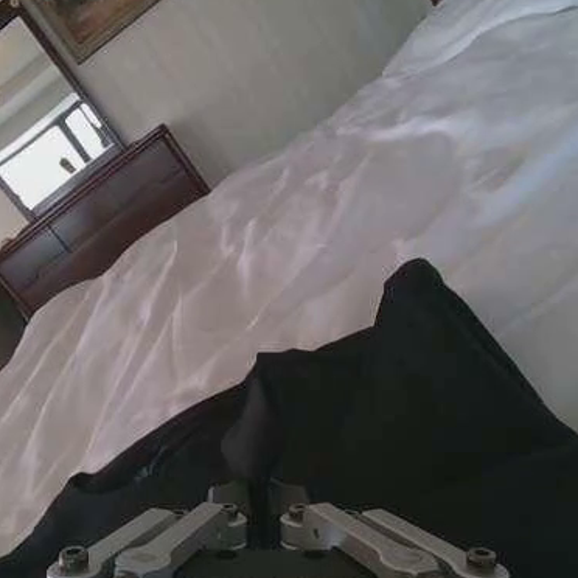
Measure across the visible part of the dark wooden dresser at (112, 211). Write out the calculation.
Real span ~ 111.8 cm
Edges: (7, 291), (185, 156)
Span in the image = sqrt((185 - 7)**2 + (291 - 156)**2) = 223 px
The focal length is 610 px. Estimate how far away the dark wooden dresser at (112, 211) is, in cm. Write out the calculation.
Depth = focal length * real span / span in the image = 610 * 111.8 / 223 = 305.8 cm
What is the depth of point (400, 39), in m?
3.265
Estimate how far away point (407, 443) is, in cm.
27.4
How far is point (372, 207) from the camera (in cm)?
58.1
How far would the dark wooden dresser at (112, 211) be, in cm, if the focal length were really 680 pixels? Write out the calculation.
Depth = focal length * real span / span in the image = 680 * 111.8 / 223 = 340.9 cm
